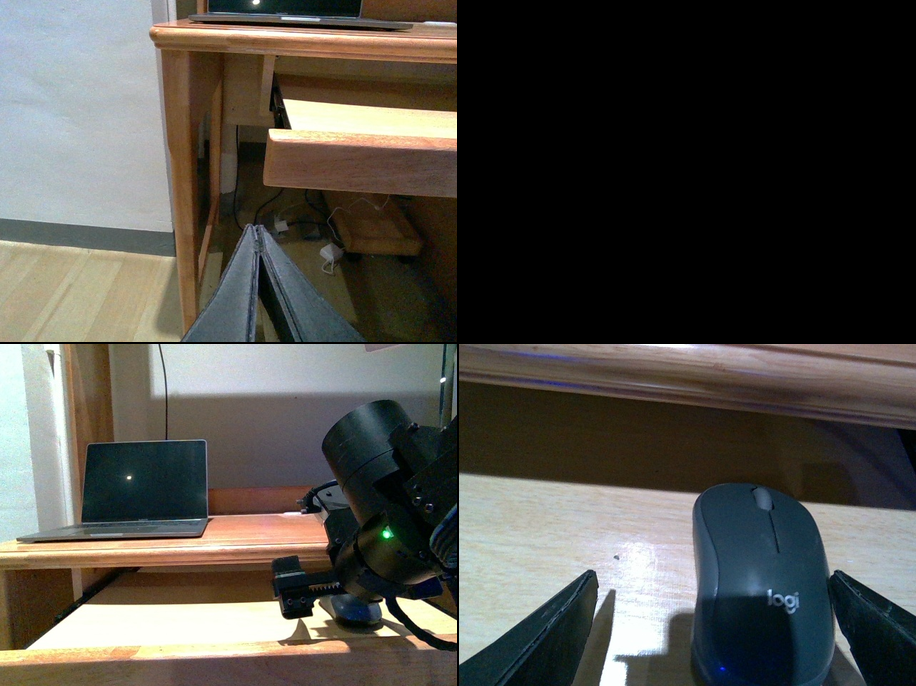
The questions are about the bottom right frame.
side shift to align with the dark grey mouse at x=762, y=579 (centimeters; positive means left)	-2
